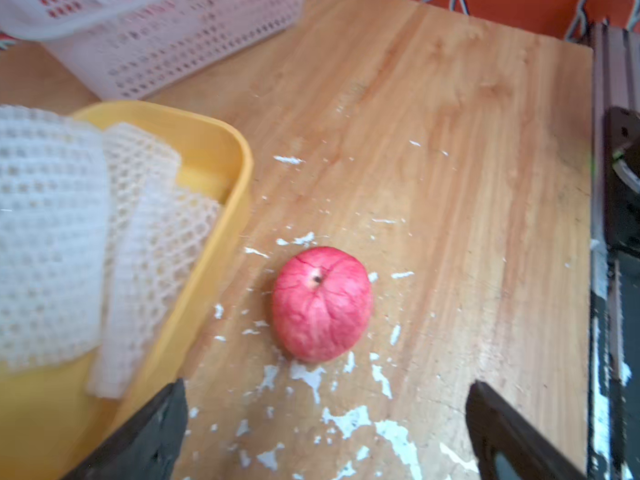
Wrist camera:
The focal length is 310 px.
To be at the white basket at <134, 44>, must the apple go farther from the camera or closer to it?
farther

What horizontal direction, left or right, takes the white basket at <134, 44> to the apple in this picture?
right

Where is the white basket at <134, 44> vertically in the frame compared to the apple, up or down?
up

